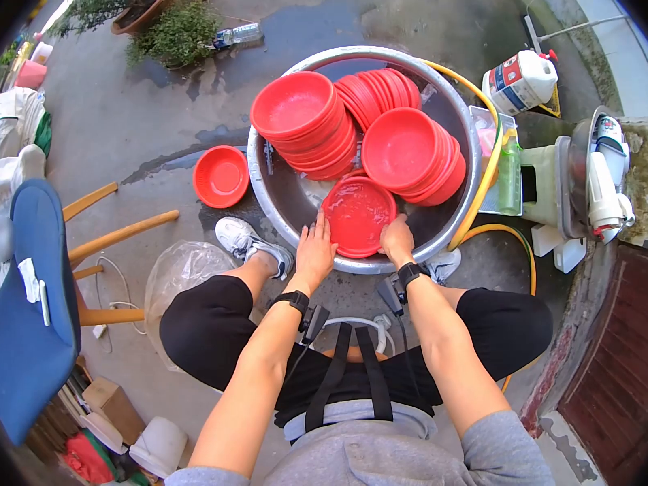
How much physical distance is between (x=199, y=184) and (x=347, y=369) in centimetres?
61.4

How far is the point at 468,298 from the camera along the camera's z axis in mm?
428

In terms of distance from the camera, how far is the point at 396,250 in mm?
443

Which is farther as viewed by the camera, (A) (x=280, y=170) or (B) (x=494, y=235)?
(B) (x=494, y=235)

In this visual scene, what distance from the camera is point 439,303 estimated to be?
0.32 metres

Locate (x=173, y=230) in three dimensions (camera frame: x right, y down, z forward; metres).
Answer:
(-0.497, -0.046, 0.717)

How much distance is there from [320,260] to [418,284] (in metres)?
0.21

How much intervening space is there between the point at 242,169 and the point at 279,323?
1.611ft

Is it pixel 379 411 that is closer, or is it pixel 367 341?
pixel 379 411

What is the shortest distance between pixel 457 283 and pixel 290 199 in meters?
0.58

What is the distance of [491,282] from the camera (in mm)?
704

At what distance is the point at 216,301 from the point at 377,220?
0.39 meters

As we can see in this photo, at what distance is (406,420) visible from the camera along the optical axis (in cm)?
33.8

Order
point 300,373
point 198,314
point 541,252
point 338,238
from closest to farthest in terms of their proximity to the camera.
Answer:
point 198,314, point 300,373, point 338,238, point 541,252

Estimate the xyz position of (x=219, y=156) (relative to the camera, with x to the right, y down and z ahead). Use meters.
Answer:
(-0.295, -0.247, 0.631)

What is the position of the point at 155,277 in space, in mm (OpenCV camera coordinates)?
(-506, 100, 619)

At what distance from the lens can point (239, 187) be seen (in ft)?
2.15

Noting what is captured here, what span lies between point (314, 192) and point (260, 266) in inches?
9.44

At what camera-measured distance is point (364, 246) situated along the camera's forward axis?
57.5cm

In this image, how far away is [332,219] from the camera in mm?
571

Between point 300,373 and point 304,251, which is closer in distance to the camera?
point 300,373

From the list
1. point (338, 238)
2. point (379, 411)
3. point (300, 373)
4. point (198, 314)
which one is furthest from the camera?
point (338, 238)

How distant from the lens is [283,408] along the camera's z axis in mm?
406
